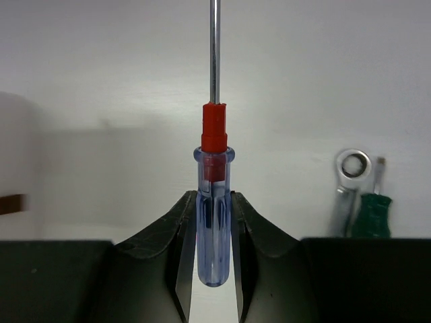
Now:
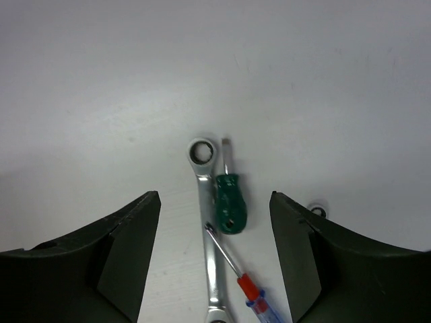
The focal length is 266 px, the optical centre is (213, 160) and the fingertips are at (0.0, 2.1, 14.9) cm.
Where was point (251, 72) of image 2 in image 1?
out of view
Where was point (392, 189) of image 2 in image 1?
out of view
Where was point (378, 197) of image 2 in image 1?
out of view
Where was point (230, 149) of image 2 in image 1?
[384, 170]
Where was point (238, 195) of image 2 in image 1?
[385, 220]
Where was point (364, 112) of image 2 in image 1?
out of view
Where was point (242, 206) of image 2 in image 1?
[388, 233]
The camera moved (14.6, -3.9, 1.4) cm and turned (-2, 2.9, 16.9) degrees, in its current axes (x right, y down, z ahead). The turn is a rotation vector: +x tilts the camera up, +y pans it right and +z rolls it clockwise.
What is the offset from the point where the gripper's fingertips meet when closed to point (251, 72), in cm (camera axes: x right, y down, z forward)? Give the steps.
Same point in image 1: out of view, so can't triangulate
Depth by eye ≈ 27.1 cm
Right of the camera = (x - centre x) · depth / focal length = (251 - 213) · 27.1 / 266 = 3.9 cm
Down from the camera = (y - centre y) · depth / focal length = (72 - 160) · 27.1 / 266 = -9.0 cm
Offset = (right, down, depth) - fingertips = (3.9, -9.0, 27.1) - (0.0, 2.1, 14.9) = (3.9, -11.1, 12.2) cm
Between the fingers? no
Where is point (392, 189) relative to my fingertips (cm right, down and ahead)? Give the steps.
Same point in image 1: out of view, so can't triangulate
Depth by eye ≈ 25.7 cm
Right of the camera ≈ 17.5 cm
Down from the camera ≈ 2.8 cm
Offset = (right, down, depth) - fingertips = (17.5, 2.8, 25.7) - (0.0, 2.1, 14.9) = (17.5, 0.7, 10.8) cm
Between the fingers? no
